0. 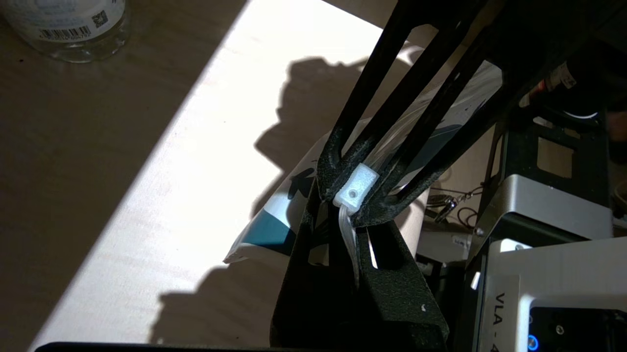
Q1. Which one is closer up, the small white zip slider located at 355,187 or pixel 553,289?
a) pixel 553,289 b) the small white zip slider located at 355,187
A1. b) the small white zip slider located at 355,187

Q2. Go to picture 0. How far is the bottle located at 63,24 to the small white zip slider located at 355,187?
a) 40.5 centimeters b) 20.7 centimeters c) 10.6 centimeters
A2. b) 20.7 centimeters

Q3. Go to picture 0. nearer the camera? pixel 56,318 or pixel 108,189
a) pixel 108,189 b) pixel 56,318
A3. b) pixel 56,318

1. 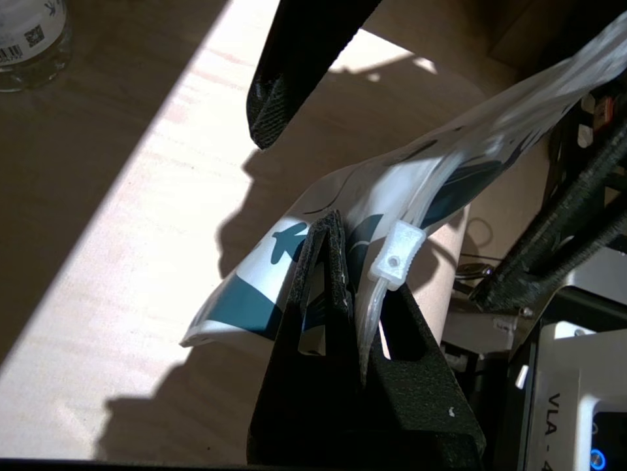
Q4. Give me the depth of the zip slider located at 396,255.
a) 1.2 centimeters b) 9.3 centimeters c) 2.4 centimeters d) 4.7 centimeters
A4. b) 9.3 centimeters

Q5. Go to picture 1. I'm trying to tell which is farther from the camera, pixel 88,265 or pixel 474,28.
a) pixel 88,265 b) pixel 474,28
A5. b) pixel 474,28

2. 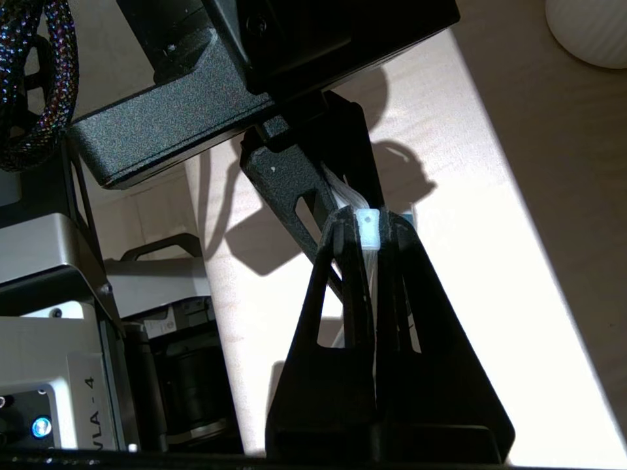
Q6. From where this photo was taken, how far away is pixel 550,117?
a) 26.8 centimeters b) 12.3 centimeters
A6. a) 26.8 centimeters

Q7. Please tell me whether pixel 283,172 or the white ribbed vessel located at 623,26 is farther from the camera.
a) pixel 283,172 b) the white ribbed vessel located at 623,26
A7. b) the white ribbed vessel located at 623,26

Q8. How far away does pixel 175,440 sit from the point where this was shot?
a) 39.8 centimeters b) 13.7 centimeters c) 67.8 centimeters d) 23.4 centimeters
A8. c) 67.8 centimeters

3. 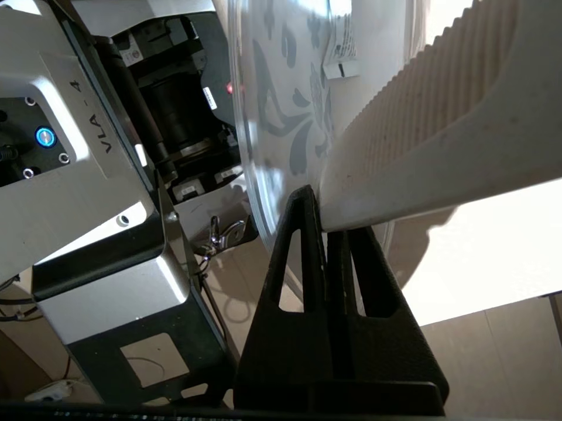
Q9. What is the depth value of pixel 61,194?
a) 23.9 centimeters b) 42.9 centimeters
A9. a) 23.9 centimeters

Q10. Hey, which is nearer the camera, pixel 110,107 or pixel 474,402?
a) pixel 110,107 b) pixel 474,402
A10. a) pixel 110,107

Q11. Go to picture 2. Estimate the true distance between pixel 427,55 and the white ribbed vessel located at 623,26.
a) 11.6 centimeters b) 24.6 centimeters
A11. a) 11.6 centimeters

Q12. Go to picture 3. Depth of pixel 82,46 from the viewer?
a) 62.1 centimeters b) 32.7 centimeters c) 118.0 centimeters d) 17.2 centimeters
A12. b) 32.7 centimeters

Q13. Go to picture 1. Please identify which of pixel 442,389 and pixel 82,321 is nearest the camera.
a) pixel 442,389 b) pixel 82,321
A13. a) pixel 442,389

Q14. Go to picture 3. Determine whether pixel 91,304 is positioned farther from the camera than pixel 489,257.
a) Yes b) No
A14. a) Yes

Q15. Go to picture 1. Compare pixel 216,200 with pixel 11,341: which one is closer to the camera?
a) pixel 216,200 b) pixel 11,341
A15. b) pixel 11,341

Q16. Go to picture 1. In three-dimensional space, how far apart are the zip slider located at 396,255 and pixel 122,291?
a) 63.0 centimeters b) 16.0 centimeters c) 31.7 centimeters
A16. b) 16.0 centimeters

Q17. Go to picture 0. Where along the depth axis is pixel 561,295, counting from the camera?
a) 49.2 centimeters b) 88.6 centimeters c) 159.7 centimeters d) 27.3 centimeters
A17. d) 27.3 centimeters

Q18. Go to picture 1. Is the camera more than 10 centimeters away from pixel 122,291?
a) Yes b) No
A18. a) Yes

